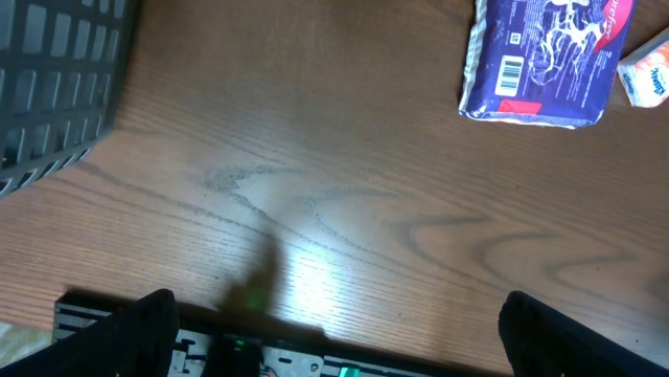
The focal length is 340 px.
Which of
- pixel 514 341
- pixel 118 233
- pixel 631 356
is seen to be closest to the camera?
pixel 631 356

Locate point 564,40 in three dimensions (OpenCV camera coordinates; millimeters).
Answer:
(202, -132, 297)

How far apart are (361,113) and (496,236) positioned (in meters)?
0.215

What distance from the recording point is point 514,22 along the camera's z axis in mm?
296

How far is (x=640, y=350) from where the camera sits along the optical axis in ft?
1.507

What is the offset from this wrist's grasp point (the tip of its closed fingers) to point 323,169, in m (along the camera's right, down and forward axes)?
(-0.013, -0.055, 0.267)

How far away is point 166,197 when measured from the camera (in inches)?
14.12

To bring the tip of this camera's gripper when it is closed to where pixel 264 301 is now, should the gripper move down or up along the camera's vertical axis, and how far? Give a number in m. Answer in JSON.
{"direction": "down", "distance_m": 0.097}

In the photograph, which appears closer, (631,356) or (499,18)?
(631,356)

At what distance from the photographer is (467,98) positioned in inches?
13.26

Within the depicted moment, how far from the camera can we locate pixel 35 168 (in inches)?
9.16

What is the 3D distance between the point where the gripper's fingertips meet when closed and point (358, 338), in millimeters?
361

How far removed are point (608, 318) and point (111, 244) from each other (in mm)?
619

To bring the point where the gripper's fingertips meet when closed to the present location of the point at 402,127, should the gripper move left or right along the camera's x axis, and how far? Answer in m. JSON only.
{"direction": "right", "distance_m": 0.071}

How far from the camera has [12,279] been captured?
1.216ft

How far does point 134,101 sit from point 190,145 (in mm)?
67

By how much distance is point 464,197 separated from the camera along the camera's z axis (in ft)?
1.253

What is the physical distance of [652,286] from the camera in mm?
433

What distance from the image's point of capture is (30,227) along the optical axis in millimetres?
357

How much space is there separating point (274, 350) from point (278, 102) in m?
0.279

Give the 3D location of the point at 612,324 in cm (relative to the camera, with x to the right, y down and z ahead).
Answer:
(36.5, 17.8, 44.5)

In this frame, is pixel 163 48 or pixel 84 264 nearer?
pixel 163 48

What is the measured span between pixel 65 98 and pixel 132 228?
168mm

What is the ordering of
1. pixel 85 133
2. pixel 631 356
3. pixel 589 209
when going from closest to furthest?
pixel 631 356 < pixel 85 133 < pixel 589 209

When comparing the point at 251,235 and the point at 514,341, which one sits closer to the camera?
the point at 514,341

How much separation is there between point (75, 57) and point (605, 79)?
0.434m

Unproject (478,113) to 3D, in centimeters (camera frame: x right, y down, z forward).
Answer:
(13.5, -7.2, 32.3)
